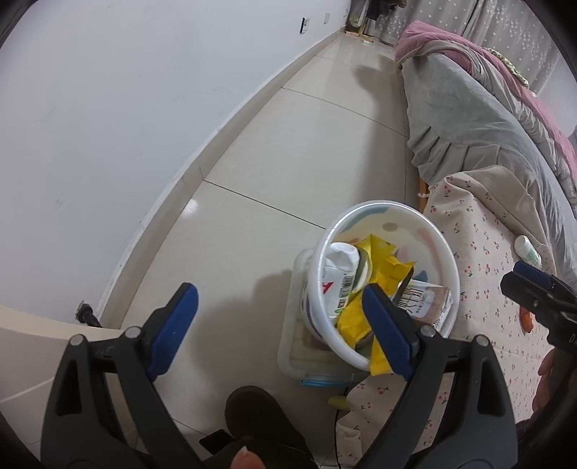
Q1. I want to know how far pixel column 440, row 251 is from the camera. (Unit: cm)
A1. 21.8 centimeters or so.

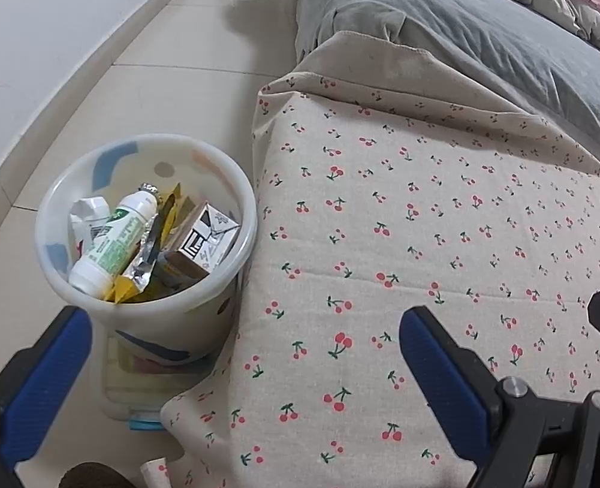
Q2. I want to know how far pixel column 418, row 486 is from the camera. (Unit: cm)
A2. 18.3 centimeters or so.

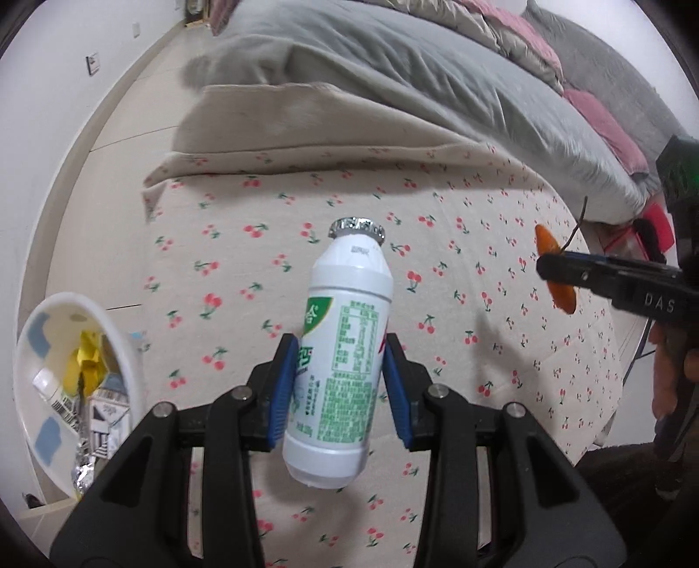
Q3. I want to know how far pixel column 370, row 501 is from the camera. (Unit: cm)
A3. 13.0 centimeters or so.

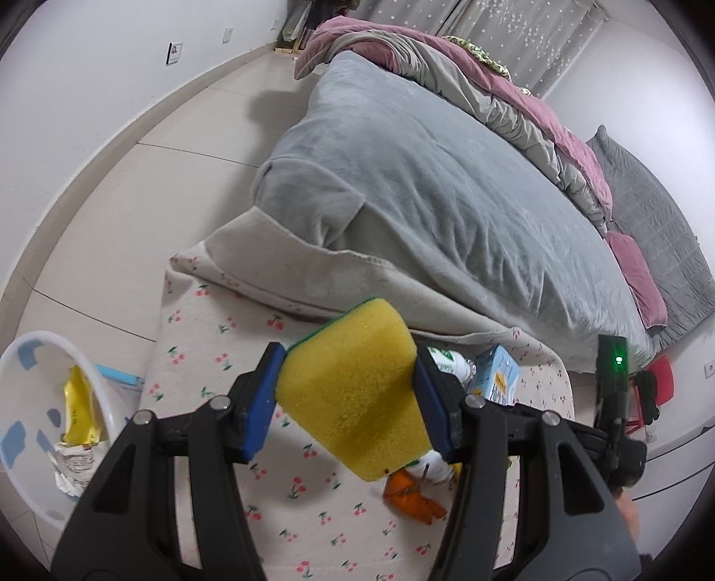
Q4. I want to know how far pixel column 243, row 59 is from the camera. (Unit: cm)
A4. 121.5 centimeters or so.

